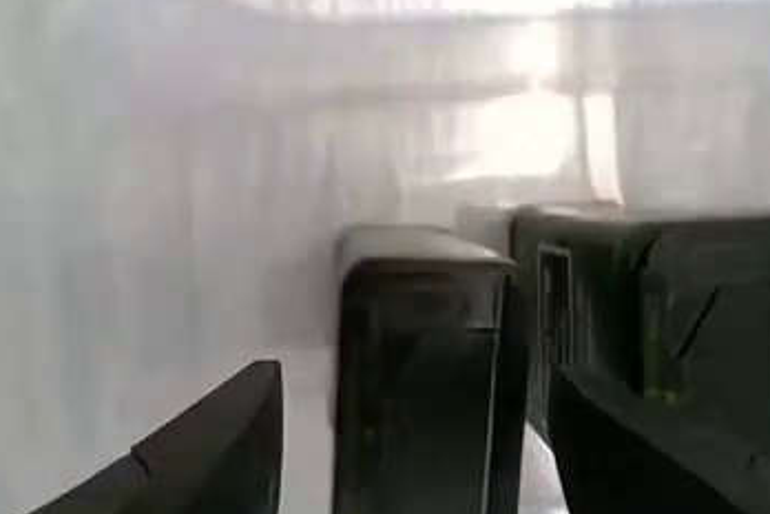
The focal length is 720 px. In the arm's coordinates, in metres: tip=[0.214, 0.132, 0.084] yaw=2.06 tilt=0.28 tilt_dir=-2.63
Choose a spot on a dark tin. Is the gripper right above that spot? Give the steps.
Dark tin: at (421, 410)
Spot straight below the gripper: (413, 389)
Offset right in the image ≈ 0.001 m
Offset up in the image ≈ -0.003 m
Image right, in the arm's axes = (cos(yaw), sin(yaw)) = (cos(2.06), sin(2.06)) = (-0.470, 0.883)
Image up, in the arm's axes = (-sin(yaw), cos(yaw)) = (-0.883, -0.470)
Move = offset right · image right + offset up · image up = 0.001 · (-0.470, 0.883) + (-0.003) · (-0.883, -0.470) = (0.002, 0.002) m
Target = tip + move = (0.214, 0.132) + (0.002, 0.002) = (0.216, 0.134) m
Distance to move = √(0.002² + 0.002²) = 0.003 m
Lined up (within 0.02 m)? 0.003 < 0.02, so yes
